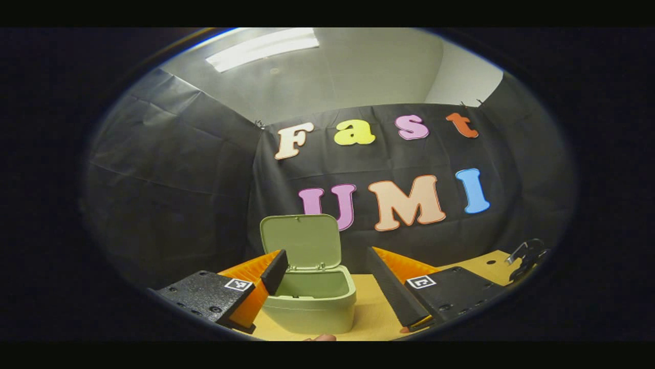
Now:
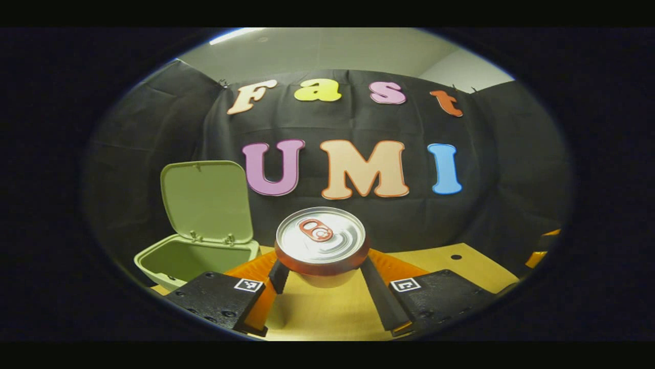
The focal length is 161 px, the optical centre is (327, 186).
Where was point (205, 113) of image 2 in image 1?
[252, 156]
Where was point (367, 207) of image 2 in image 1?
[413, 233]
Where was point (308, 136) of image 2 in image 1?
[356, 180]
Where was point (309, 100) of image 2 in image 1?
[349, 144]
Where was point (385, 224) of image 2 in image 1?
[430, 245]
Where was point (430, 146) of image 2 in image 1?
[457, 174]
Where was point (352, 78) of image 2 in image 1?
[378, 116]
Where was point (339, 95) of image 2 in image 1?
[373, 137]
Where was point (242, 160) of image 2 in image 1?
[299, 203]
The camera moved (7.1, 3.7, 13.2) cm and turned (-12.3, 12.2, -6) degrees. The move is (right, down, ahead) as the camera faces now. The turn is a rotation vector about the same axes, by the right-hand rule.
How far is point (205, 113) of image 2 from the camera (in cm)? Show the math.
Same point in image 1: (252, 156)
Lens distortion: too large to triangulate
Depth ≈ 67.5 cm
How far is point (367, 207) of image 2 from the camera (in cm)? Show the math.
Same point in image 1: (413, 233)
Lens distortion: too large to triangulate
Depth ≈ 63.2 cm
